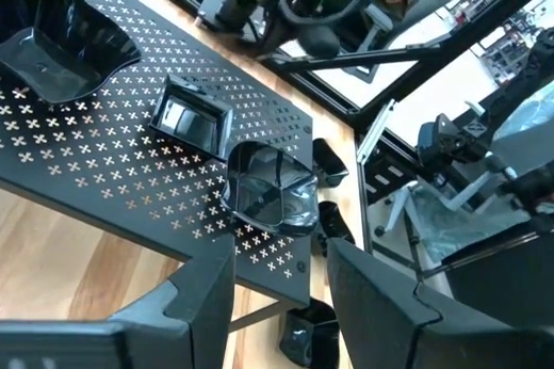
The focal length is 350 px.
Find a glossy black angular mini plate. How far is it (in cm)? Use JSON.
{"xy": [192, 116], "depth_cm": 28.1}
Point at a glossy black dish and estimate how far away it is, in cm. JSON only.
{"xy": [49, 42], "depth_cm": 24.0}
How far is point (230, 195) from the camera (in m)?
0.25
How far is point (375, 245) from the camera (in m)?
2.30
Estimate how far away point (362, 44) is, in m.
1.94
